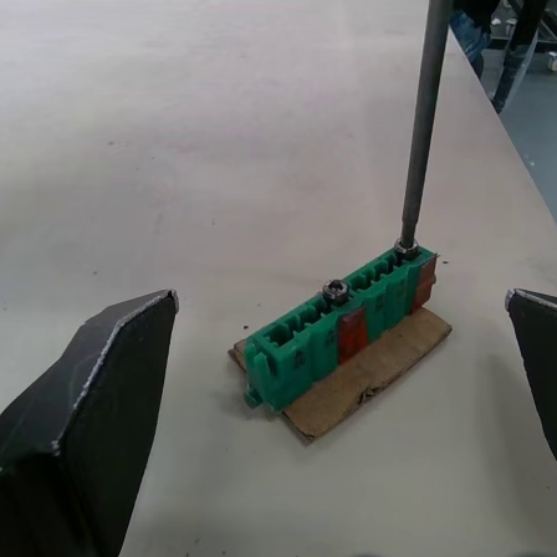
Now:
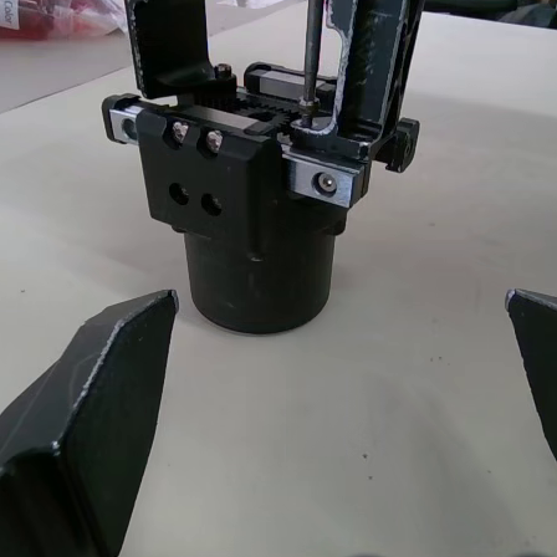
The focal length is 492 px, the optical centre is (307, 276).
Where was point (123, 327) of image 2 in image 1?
on the gripper
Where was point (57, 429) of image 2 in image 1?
on the gripper
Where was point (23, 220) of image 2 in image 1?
out of view
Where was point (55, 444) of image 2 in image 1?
on the gripper
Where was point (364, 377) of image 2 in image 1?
out of view
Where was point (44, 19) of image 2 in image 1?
out of view
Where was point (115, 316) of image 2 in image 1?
on the gripper
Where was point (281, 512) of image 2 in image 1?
out of view
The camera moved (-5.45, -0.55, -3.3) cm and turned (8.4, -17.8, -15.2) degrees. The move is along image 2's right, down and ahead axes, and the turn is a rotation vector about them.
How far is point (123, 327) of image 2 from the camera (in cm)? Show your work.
Match in image 1: it moves with the camera, so can't triangulate
Depth ≈ 7.6 cm
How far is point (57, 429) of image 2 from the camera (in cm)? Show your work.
Match in image 1: it moves with the camera, so can't triangulate
Depth ≈ 5.8 cm
